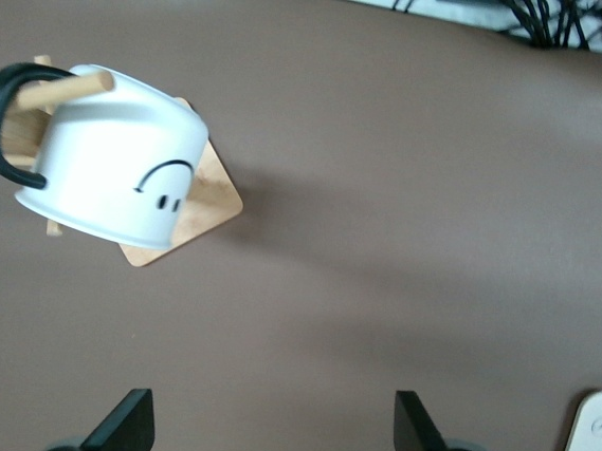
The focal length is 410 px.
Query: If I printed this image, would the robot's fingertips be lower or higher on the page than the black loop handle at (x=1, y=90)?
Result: Lower.
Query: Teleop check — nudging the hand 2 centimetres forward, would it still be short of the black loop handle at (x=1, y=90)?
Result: Yes.
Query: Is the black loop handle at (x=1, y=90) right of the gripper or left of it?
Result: Left.
